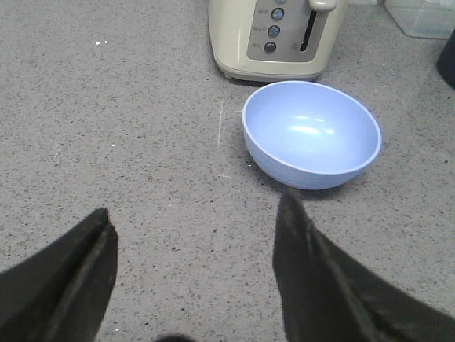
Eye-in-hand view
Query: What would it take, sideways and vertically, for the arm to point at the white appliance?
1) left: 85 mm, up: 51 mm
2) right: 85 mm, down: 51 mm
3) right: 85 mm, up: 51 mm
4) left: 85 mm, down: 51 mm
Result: 3
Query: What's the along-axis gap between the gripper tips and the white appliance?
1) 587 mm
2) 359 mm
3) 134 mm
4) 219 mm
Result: 2
